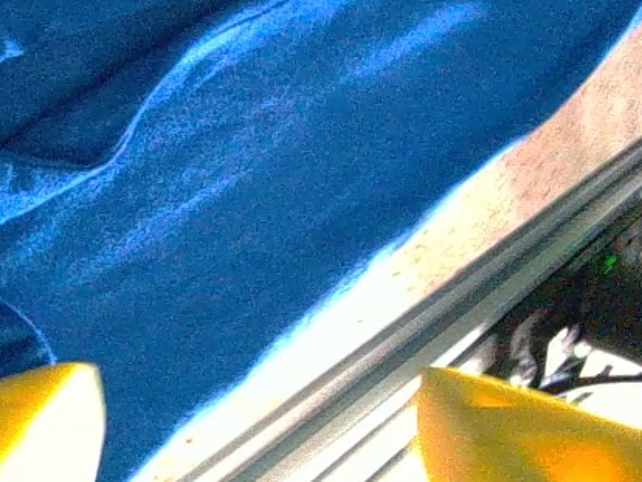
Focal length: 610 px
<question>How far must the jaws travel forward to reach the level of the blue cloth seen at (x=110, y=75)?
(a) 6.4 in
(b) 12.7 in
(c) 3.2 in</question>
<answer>c</answer>
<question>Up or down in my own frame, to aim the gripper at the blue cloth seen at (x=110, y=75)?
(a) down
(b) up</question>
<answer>b</answer>
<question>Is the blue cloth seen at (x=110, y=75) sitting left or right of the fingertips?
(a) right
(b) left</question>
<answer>b</answer>
